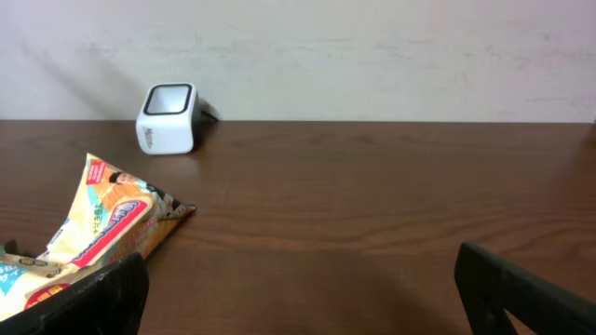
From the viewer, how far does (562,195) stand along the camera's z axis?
1.263ft

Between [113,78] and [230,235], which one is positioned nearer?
[230,235]

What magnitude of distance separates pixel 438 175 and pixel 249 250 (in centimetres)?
28.6

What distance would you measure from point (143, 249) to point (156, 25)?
408 millimetres

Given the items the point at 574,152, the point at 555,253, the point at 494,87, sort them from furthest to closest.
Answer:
the point at 494,87 → the point at 574,152 → the point at 555,253

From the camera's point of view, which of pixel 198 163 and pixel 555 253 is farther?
pixel 198 163

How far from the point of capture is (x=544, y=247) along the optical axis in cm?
31.1

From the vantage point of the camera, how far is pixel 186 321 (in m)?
0.253

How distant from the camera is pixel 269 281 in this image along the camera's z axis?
0.284 metres

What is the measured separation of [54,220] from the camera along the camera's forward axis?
365 millimetres

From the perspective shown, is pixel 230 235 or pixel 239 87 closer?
pixel 230 235

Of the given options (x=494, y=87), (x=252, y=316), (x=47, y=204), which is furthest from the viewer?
(x=494, y=87)

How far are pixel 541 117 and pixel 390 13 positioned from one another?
36.2 cm

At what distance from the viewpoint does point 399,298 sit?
0.266 metres

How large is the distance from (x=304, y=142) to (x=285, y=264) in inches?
10.37

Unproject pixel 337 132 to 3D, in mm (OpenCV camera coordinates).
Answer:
(78, -62, 557)

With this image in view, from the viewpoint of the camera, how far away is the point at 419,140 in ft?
1.723

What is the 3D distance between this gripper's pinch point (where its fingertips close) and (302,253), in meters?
0.225

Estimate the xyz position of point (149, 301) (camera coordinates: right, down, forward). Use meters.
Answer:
(-0.131, 0.122, 0.269)

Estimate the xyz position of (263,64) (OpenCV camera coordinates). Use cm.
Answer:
(-5.9, -18.5, 55.1)

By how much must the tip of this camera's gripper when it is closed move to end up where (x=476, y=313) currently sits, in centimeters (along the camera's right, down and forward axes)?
(5.1, 0.7, -1.0)

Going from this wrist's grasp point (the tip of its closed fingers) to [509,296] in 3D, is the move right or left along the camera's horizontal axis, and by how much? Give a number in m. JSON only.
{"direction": "right", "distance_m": 0.051}

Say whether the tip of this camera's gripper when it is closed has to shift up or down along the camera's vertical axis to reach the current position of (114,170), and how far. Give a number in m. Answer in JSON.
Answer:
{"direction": "up", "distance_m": 0.030}

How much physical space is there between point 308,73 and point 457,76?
270 millimetres

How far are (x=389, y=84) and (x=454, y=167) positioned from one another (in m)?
0.200

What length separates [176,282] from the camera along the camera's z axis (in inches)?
11.24

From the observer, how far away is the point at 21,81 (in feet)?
1.965
